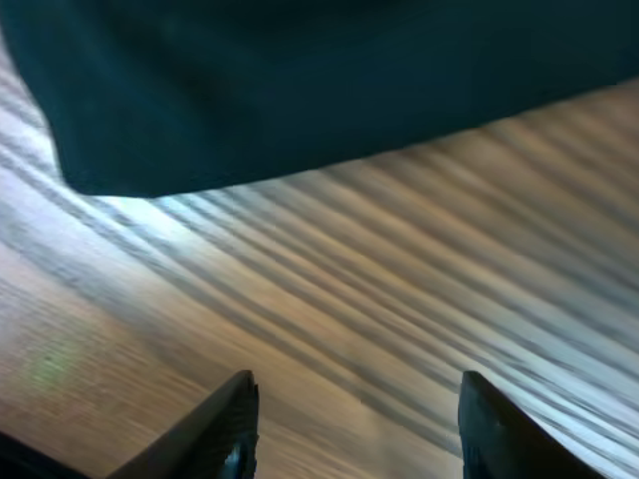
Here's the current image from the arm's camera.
Q: Does the black cloth at (203, 93) lie left or right of the jaws?
A: Left.
Q: Forward distance along the gripper's axis, fingertips to the black cloth at (203, 93)?
A: Roughly 0.050 m.
Q: In the image, to point at the black cloth at (203, 93), up or down for the end effector?
A: Up.
